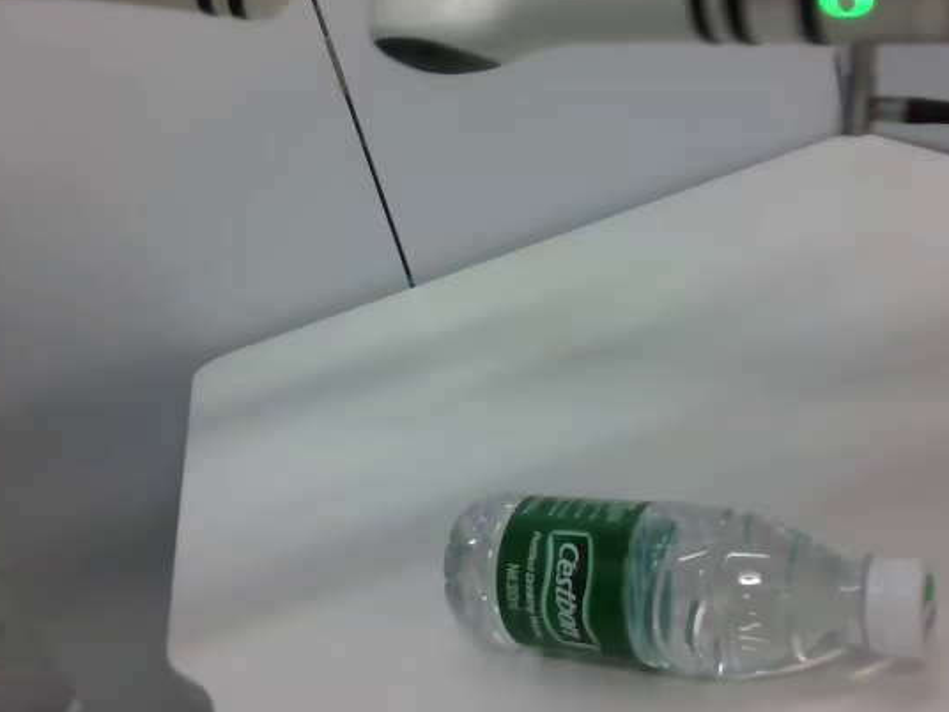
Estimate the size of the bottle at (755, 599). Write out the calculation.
Actual size ≈ 17.8 cm
Opposite edges: (447, 558), (933, 623)
Size in the image = √((933 - 447)² + (623 - 558)²) = 490 px
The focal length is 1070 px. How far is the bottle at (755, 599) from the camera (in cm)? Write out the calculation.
Distance = focal length × actual size / size in the image = 1070 × 17.8 / 490 = 38.9 cm
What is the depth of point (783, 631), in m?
0.371
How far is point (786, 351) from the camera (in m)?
0.609
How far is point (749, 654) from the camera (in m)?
0.376
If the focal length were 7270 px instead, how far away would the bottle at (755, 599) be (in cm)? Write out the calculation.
Distance = focal length × actual size / size in the image = 7270 × 17.8 / 490 = 264.1 cm
